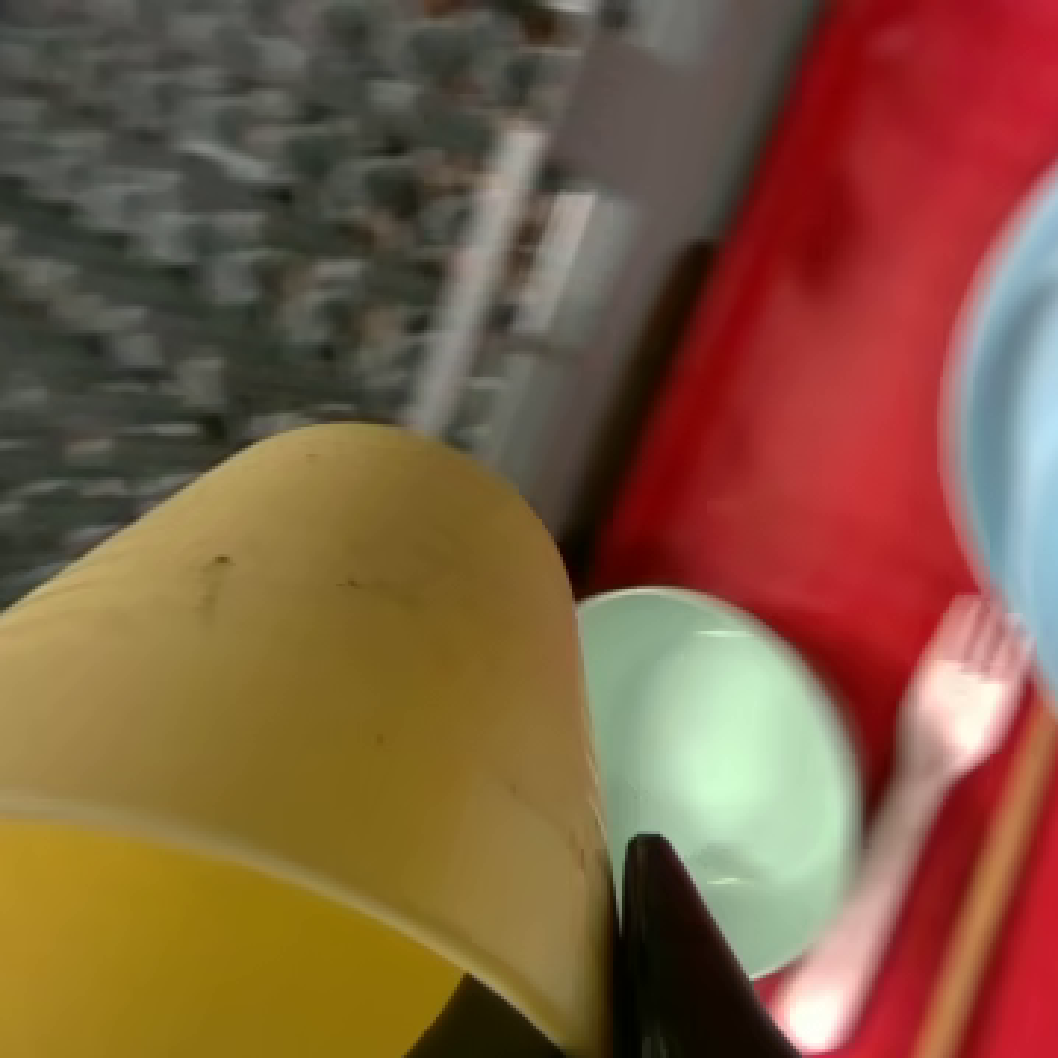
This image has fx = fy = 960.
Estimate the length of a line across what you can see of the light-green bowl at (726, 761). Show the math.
True span ≈ 11.0 cm
Opposite edges: (705, 595), (754, 975)
Span in the image = √((754 − 705)² + (975 − 595)²) = 383 px
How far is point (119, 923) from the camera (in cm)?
11.2
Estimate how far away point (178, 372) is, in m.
0.44
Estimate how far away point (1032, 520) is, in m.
0.27
